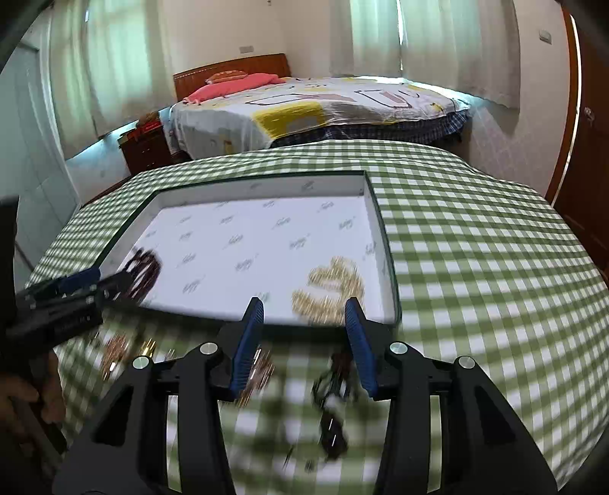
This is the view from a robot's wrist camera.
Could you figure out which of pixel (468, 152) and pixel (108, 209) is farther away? pixel (468, 152)
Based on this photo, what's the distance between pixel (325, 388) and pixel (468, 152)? about 1.770 metres
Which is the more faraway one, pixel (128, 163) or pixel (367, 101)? pixel (128, 163)
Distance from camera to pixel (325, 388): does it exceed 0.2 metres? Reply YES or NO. NO
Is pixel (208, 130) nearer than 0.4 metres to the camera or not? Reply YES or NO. NO
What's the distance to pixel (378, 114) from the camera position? about 0.744 metres
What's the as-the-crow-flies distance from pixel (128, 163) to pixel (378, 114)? about 2.116 metres
